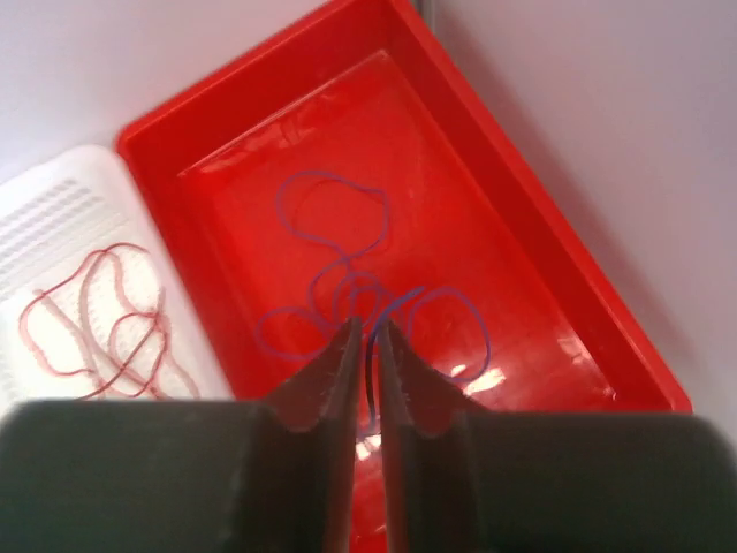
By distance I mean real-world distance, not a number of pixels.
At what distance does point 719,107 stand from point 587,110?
0.311ft

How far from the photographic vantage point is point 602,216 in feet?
1.092

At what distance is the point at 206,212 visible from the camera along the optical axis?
17.91 inches

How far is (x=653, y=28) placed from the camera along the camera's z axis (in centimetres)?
20.6

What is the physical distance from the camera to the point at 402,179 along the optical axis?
431 mm

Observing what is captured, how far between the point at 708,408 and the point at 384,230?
0.960ft

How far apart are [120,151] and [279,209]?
14.8 centimetres

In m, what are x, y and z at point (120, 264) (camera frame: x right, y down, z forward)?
(-0.255, -0.019, 0.456)

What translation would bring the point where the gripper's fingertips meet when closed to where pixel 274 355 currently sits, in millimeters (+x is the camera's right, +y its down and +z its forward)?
(-87, 50, 268)

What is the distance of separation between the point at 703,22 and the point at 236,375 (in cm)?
33.7

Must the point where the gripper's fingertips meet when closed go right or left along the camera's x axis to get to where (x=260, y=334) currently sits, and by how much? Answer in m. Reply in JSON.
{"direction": "left", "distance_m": 0.101}

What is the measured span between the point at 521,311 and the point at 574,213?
93 mm

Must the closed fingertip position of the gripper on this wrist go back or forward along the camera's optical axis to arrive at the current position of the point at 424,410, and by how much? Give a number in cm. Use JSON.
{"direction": "back", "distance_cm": 7.2}

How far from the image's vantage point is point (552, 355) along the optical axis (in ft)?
1.251

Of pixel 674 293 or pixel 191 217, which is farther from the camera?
pixel 191 217

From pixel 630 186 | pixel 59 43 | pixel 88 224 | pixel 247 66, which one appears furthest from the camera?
pixel 88 224

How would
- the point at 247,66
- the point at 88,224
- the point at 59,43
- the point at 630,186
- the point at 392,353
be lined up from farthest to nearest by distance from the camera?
the point at 88,224
the point at 247,66
the point at 59,43
the point at 630,186
the point at 392,353

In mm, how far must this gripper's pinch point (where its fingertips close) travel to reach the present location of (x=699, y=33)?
188

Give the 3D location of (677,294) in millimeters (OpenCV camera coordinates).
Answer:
(204, 8, 295)

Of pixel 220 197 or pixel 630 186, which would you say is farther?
pixel 220 197

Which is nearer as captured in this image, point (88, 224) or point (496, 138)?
point (496, 138)

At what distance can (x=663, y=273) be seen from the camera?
29.8 cm

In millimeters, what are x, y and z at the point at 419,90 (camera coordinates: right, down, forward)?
(48, -185, 432)

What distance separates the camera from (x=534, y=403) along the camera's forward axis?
376mm

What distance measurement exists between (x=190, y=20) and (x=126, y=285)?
25.6 cm

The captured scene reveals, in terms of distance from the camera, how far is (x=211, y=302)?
0.376m

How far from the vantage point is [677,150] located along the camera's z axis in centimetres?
23.0
